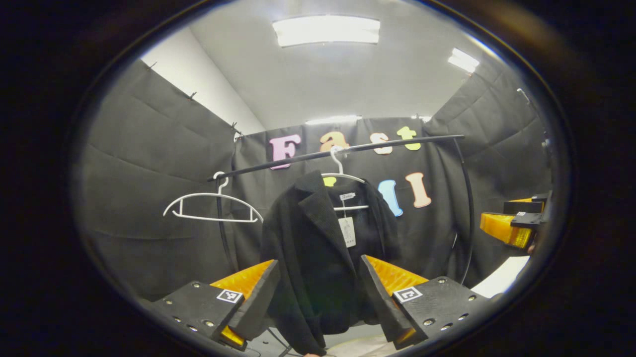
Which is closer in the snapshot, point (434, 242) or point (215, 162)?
point (434, 242)

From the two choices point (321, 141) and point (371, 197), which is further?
point (321, 141)

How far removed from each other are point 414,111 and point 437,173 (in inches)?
92.54

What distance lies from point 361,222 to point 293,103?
2923 millimetres

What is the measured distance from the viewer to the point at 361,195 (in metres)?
0.480

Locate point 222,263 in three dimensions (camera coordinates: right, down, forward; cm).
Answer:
(-64.0, 63.6, 79.5)

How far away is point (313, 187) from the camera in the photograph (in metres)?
0.338

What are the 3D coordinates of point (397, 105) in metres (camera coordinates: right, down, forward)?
(1.502, -1.599, 2.393)

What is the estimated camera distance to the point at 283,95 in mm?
2451

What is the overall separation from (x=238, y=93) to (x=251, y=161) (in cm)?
209.2

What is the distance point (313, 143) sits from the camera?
54.58 inches

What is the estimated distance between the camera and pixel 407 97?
6.933ft

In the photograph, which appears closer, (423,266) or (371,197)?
(371,197)

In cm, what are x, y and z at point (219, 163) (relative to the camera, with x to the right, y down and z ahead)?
(-83.9, -17.2, 118.2)

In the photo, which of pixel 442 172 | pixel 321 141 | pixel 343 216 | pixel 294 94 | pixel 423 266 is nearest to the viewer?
pixel 343 216

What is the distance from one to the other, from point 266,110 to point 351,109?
1718 millimetres

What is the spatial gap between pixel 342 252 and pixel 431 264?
35.97 inches

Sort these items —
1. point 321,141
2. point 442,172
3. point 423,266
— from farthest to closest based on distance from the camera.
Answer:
point 321,141, point 442,172, point 423,266

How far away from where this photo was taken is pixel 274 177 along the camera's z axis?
4.160 ft

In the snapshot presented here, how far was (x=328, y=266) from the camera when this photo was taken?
288 mm

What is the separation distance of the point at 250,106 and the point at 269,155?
2149mm

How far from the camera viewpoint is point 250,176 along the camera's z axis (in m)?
1.272

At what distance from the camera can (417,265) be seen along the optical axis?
2.368 ft
